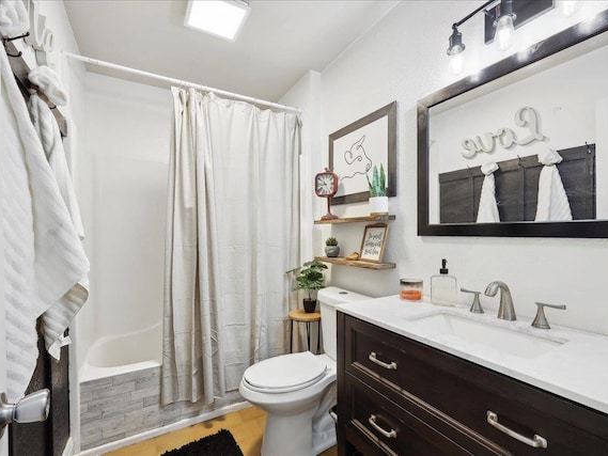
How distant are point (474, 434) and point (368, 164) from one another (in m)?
1.41

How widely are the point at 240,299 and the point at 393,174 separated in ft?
4.23

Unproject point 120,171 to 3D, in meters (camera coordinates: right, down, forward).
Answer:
(-1.52, -0.47, 2.33)

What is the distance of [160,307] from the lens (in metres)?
2.47

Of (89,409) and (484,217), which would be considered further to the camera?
(89,409)

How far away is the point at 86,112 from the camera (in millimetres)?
2198

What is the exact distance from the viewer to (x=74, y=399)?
1.52 meters

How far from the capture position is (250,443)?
1.65 meters

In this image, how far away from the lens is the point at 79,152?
1918 mm

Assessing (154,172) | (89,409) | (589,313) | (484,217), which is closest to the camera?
(589,313)

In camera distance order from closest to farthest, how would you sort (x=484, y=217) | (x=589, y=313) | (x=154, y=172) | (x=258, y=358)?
(x=589, y=313)
(x=484, y=217)
(x=258, y=358)
(x=154, y=172)

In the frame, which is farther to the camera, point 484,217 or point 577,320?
point 484,217

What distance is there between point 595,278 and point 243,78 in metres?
2.40

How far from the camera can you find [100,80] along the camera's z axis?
2.24 m

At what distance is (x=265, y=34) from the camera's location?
180 cm

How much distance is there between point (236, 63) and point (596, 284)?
2298 mm

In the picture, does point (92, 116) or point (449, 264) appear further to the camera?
point (92, 116)

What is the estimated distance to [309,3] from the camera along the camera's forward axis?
1.58 meters

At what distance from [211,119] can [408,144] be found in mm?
1286

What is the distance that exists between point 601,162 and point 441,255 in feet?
2.08

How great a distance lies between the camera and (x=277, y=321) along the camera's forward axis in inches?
83.8

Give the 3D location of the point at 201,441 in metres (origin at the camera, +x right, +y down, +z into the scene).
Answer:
(-0.60, 1.24, 1.65)

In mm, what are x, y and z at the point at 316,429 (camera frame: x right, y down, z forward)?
(70, 1157, 1656)
